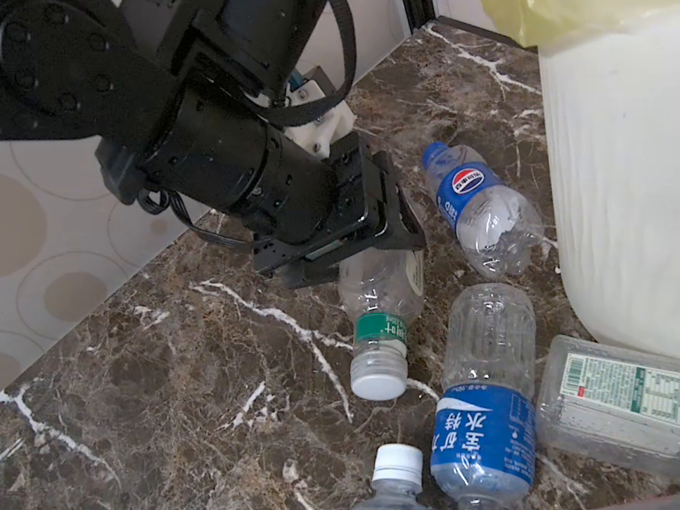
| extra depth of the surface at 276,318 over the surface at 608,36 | 11.8 in |
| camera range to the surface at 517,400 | 10.4 in |
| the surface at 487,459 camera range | 9.6 in |
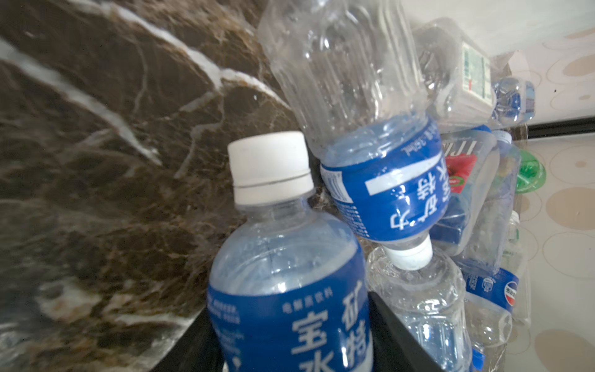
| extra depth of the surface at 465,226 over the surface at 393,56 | 2.3 in |
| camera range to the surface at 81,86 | 2.9 in |
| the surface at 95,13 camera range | 3.0 in |
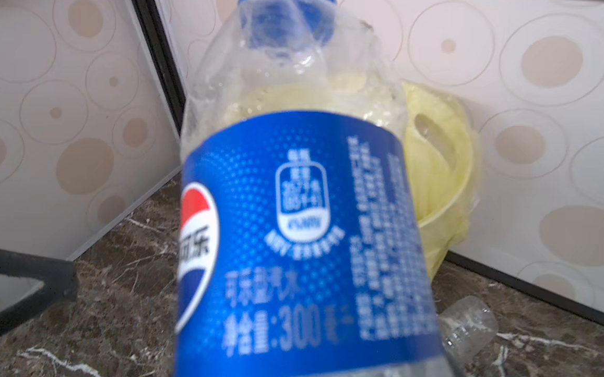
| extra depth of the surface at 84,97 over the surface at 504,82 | 8.6 in |
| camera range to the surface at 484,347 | 18.2 in |
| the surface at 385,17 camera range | 17.3 in |
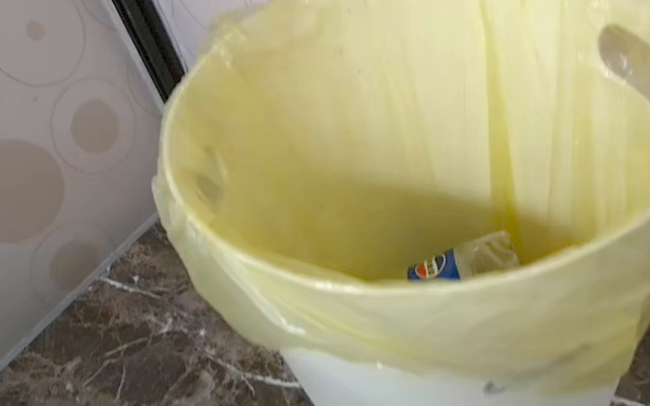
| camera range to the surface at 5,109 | 25.8 in |
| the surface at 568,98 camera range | 14.4 in |
